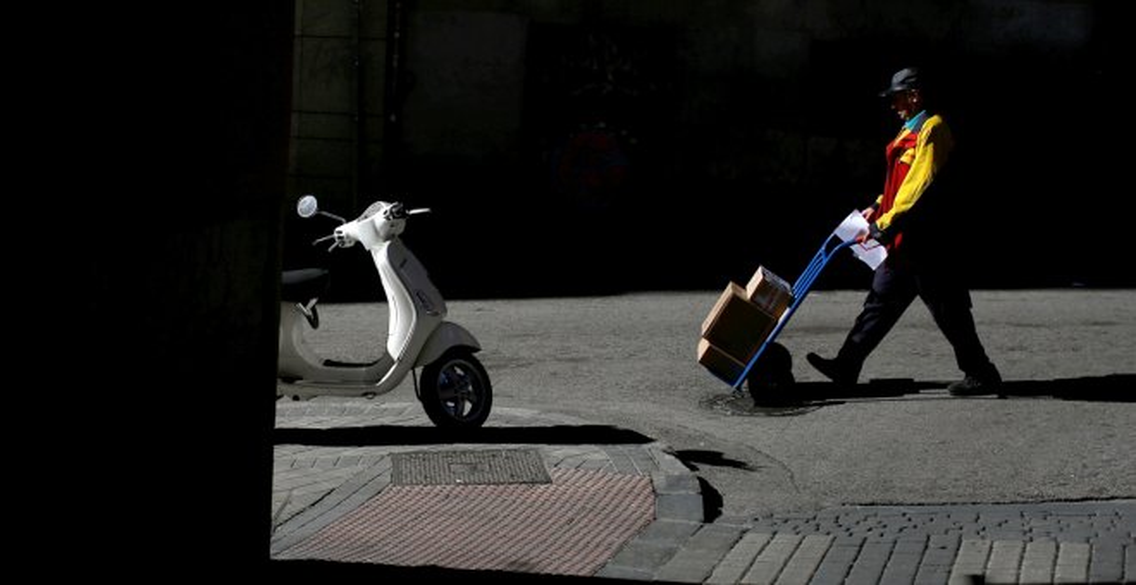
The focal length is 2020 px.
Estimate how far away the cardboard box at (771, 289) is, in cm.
1100.8
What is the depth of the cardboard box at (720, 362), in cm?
1109.4
